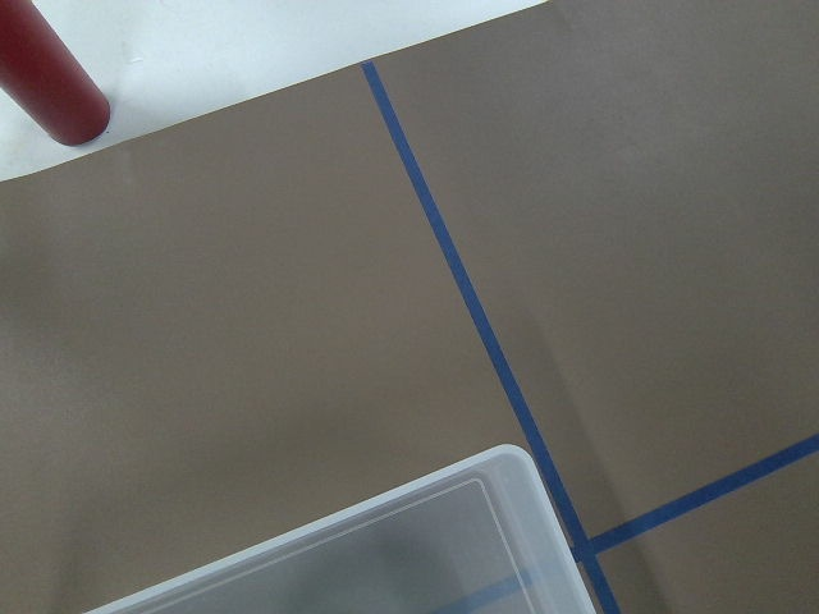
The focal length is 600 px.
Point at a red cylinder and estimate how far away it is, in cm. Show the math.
Pixel: (51, 77)
Edges: (11, 97), (69, 53)
Size in the image = sqrt((69 - 11)**2 + (97 - 53)**2) = 73 px
Actual size ~ 6.1 cm
Depth = focal length * actual size / size in the image = 600 * 6.1 / 73 = 50.1 cm
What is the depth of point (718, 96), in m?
0.488
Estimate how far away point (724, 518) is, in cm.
39.7
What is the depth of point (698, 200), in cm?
46.2
